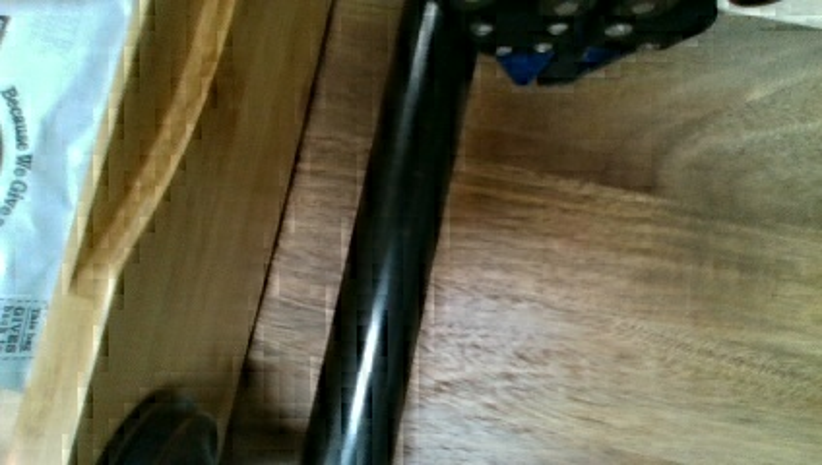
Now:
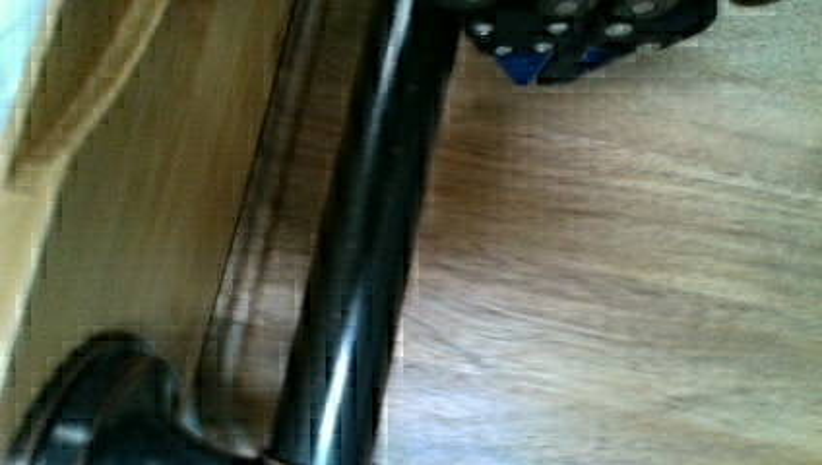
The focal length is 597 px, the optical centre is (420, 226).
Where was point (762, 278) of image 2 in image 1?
[538, 271]
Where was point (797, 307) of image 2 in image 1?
[570, 298]
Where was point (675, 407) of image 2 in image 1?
[445, 391]
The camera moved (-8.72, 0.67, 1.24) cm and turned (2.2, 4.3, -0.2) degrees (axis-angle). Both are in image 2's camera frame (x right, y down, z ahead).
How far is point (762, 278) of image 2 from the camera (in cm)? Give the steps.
In image 1: (538, 271)
Lens distortion: small
Without the rotation = (538, 271) rotated by (-2.2, -4.3, 0.2) degrees = (492, 294)
Shift in x = 492 - 762 = -270 px
Pixels from centre = 492 - 420 = 72 px
Depth = (focal length · move right - pixels from centre · move ahead) / shift = (597 · (-8.72) - 72 · 1.24) / (-270) = (-5205.84 - 89.28) / (-270) = -5295.12 / (-270) = 19.6 cm
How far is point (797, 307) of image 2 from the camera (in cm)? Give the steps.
In image 1: (570, 298)
Lens distortion: small
Without the rotation = (570, 298) rotated by (-2.2, -4.3, 0.2) degrees = (524, 320)
Shift in x = 524 - 797 = -273 px
Pixels from centre = 524 - 420 = 104 px
Depth = (focal length · move right - pixels from centre · move ahead) / shift = (597 · (-8.72) - 104 · 1.24) / (-273) = (-5205.84 - 128.96) / (-273) = -5334.8 / (-273) = 19.5 cm
